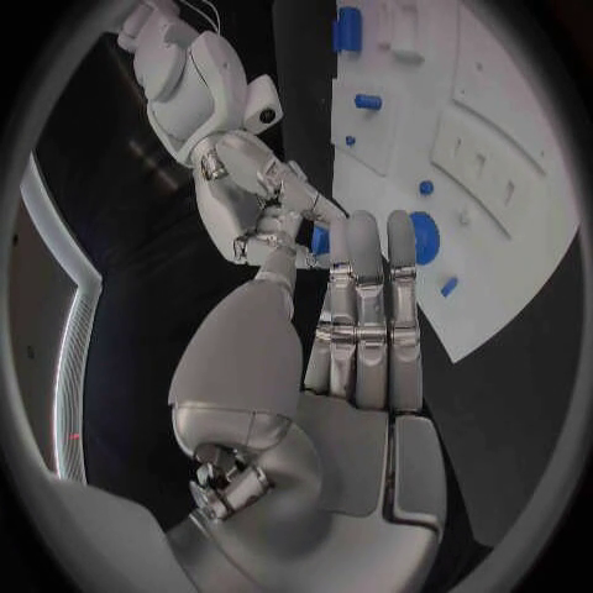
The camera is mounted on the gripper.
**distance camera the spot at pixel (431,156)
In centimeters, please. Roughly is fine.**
12

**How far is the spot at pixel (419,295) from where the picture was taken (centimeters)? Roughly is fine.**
22

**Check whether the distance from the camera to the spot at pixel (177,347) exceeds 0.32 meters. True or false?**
true

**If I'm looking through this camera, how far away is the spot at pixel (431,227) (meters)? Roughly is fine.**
0.16

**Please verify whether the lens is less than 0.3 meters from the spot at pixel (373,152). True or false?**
true

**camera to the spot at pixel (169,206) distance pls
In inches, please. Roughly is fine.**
40

